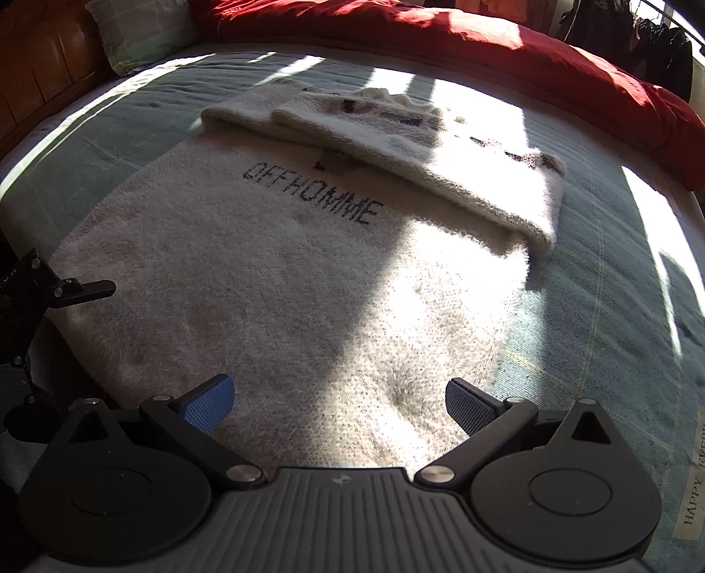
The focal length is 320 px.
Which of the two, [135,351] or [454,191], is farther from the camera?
[454,191]

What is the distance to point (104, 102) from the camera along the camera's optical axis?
57.3 cm

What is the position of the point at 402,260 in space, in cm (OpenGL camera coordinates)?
(5.1, 3.5, -26.3)

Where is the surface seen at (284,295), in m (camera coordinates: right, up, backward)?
(-0.042, 0.007, -0.246)

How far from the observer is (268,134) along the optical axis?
36.5cm

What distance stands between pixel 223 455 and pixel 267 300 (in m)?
0.19

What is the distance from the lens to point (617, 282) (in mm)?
266

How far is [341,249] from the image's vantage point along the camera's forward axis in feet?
0.88

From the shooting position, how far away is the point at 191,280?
9.92 inches

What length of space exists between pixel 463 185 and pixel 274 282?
0.647 ft

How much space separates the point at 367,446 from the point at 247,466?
0.15m

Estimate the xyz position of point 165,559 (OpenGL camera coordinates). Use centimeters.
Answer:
(-2.5, -3.7, -3.2)

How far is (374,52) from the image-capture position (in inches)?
25.88

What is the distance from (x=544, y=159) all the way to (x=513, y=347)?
0.27 m

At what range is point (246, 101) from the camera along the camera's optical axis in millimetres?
405

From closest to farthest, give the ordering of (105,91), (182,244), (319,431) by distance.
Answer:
(319,431) → (182,244) → (105,91)

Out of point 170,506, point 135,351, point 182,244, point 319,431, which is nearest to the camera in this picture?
point 170,506

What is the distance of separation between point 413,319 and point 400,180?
6.22 inches

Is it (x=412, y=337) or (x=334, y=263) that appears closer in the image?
(x=412, y=337)

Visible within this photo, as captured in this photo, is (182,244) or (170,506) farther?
(182,244)

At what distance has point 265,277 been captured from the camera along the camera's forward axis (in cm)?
25.4

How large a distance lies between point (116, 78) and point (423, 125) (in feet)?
3.63

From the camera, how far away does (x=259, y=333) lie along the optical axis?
23.0 centimetres
